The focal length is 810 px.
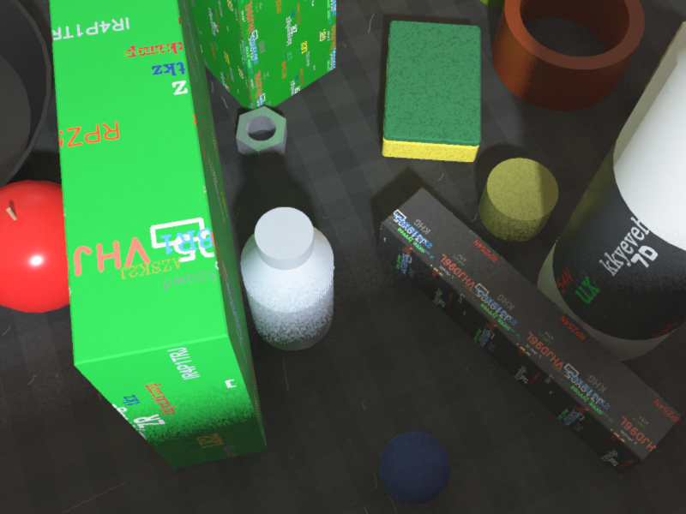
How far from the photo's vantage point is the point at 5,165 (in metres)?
0.553

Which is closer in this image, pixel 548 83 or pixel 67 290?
pixel 67 290

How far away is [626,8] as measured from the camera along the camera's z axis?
22.23 inches

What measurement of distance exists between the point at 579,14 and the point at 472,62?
4.21 inches

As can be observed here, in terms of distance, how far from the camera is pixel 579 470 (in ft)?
1.566

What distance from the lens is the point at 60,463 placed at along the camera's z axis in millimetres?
474

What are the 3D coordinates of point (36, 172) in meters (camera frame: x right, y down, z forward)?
(-0.210, -0.058, 0.556)

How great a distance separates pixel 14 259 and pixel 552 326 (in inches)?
12.16

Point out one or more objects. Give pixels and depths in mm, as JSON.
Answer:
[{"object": "box", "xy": [526, 332], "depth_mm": 468}, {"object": "sponge", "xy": [432, 92], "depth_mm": 556}, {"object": "bottle", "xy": [289, 279], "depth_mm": 424}, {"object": "nut", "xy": [257, 123], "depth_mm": 565}]

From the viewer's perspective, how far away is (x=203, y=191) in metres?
0.317

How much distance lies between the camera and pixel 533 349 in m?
0.464

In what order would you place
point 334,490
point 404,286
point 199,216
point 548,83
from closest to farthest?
1. point 199,216
2. point 334,490
3. point 404,286
4. point 548,83

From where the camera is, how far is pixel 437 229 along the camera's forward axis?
49.6 cm

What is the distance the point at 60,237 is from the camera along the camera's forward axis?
46.1 centimetres

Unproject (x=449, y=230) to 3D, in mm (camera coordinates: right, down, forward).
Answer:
(65, -16, 495)

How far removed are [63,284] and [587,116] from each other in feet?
1.233

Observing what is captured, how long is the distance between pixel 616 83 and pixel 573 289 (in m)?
0.197

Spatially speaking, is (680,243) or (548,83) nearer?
(680,243)
